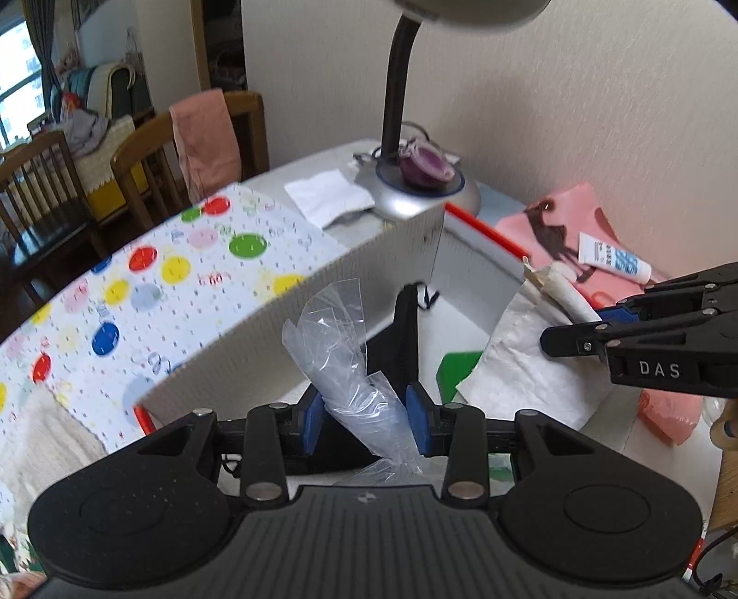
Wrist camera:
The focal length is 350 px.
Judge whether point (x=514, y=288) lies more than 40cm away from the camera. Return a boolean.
False
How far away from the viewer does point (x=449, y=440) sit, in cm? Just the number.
9.0
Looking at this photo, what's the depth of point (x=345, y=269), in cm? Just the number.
23.0
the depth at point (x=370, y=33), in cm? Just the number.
47.5
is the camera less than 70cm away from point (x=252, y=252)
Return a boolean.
True
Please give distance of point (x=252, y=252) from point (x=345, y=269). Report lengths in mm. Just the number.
183
